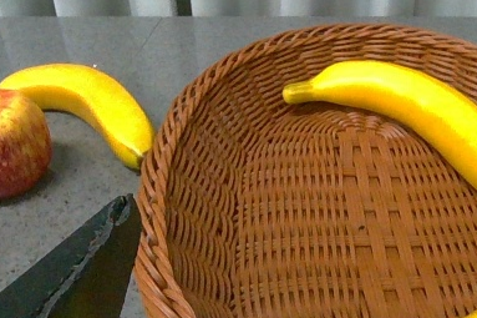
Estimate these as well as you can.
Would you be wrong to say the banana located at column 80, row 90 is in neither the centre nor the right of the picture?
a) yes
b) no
b) no
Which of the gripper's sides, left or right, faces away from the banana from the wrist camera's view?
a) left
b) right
b) right
